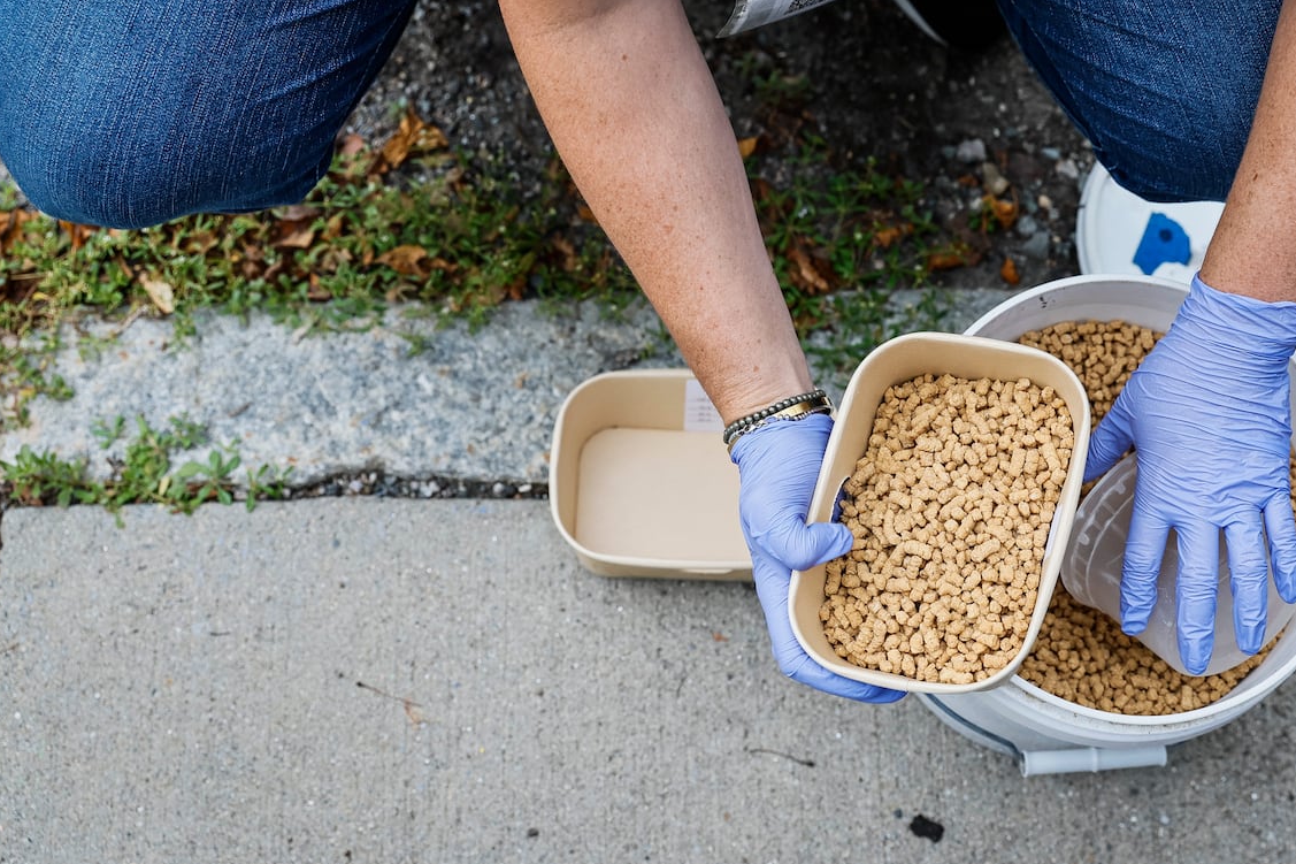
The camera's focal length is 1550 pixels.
Could you estimate how far the clear plastic scoop is from the camera? Give it in inches.
Answer: 41 in from the camera.
Could you estimate how far the beige plastic tray at <854, 442> is from the camera? Give it in inches.
Answer: 37 in from the camera.
Could you estimate how far the purple latex glove at <1210, 463> is from the camera? Give it in inches.
Answer: 37 in from the camera.
check: width of the purple latex glove at <1210, 463> < 3.2 in?
Answer: No
From this photo, how wide is the beige plastic tray at <854, 442>? Give it in inches.
Answer: Roughly 6 in.
How long does the beige plastic tray at <854, 442> measure from end to end? Give it in inches.
Answer: Looks like 9 in.
